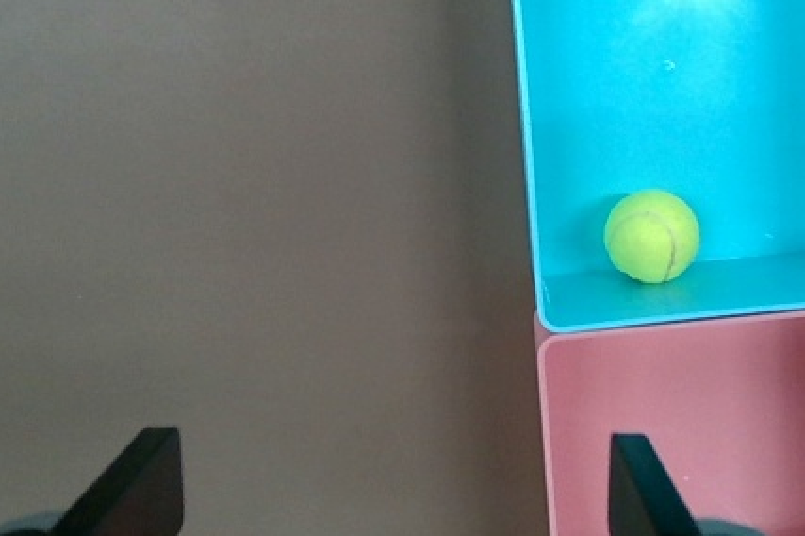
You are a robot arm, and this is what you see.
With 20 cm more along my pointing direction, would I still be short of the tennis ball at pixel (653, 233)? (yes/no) yes
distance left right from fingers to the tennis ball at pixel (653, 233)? Estimate: 153 mm right.
